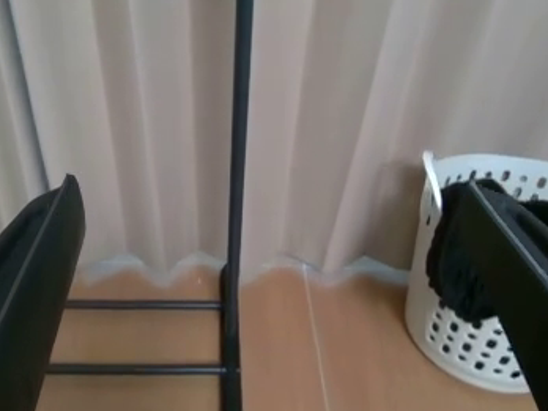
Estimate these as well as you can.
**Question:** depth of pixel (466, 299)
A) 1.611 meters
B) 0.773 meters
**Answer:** B) 0.773 meters

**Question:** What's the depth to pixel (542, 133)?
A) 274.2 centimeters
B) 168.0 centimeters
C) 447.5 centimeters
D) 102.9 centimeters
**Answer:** D) 102.9 centimeters

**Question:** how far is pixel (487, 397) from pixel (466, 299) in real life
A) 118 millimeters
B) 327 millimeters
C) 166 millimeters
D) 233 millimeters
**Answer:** B) 327 millimeters

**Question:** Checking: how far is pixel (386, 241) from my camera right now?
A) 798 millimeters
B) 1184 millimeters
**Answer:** B) 1184 millimeters

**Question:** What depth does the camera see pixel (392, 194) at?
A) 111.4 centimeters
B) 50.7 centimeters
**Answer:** A) 111.4 centimeters

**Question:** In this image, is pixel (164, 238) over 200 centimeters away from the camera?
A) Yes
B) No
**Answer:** B) No

